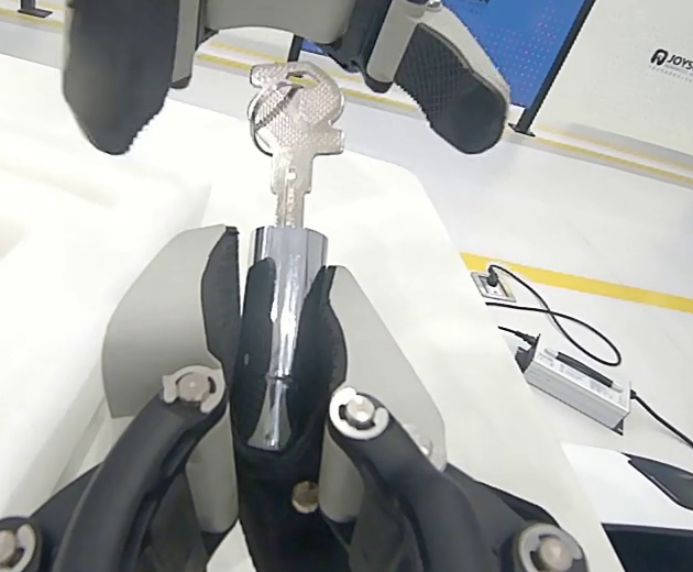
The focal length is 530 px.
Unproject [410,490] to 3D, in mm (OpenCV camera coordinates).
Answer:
(9, 29, 76)

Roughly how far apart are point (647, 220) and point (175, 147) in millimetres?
2884

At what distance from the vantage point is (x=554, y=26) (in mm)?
3029

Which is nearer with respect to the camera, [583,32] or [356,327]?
[356,327]

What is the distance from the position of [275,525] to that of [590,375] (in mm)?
1421

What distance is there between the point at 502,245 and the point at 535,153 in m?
1.267

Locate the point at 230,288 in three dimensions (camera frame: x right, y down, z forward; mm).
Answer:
(-26, 1, 118)

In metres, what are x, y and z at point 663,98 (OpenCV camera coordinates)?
(1.972, -1.168, 3.447)

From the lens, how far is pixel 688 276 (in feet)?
7.940

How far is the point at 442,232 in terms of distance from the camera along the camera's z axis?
21.67 inches

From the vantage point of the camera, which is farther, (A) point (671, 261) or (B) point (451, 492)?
(A) point (671, 261)

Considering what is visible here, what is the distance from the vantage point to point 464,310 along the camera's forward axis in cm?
44.5

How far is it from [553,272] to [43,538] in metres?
2.180

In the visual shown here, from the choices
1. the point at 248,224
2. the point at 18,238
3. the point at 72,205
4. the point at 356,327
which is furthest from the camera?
the point at 248,224

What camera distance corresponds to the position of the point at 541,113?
343.9cm

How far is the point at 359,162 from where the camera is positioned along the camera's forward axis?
0.628 metres

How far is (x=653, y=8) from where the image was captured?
3.086m

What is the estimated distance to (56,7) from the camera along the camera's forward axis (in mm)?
2638

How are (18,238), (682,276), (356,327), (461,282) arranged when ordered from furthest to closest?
(682,276) → (461,282) → (18,238) → (356,327)

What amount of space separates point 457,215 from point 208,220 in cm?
190.5

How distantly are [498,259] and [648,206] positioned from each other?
1453 mm

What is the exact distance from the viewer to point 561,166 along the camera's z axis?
3.118m

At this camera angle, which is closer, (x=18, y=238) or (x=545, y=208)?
(x=18, y=238)
